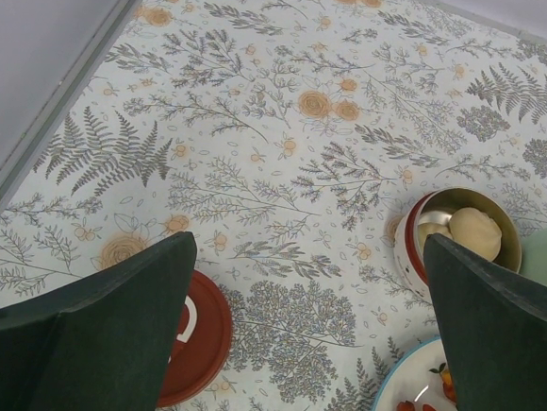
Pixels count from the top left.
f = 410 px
In the direction the gripper is pointing, how far off is the white plate near (409, 380)?
(A) 1.4 inches (B) 0.8 inches (C) 2.7 inches
B
What is the lateral distance, with direction, from the gripper tips to the white plate near (409, 380)?
(A) right by 3.4 inches (B) left by 3.4 inches
A
